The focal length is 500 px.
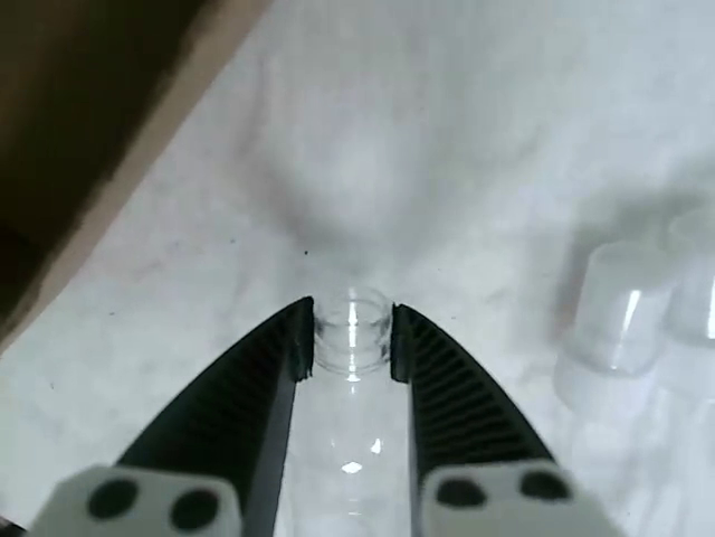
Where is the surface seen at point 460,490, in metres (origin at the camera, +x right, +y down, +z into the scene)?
(0.014, 0.034, 0.077)

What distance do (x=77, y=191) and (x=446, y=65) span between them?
97mm

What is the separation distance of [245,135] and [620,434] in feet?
0.45

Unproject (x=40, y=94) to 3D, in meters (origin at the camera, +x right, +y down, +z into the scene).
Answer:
(-0.077, -0.041, 0.119)

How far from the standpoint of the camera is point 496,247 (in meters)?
0.13

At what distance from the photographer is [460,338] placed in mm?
142

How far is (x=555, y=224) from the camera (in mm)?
124

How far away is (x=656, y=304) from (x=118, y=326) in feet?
0.48

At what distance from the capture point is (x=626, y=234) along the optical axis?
0.406 ft

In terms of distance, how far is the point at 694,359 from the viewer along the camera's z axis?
118mm

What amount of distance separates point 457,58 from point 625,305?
0.225ft

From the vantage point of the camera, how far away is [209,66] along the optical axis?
0.376ft

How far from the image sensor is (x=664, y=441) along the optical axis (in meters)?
0.15

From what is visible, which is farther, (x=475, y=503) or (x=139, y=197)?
(x=139, y=197)

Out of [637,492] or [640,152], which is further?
[637,492]

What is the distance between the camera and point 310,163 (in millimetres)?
124

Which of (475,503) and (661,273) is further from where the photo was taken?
(661,273)
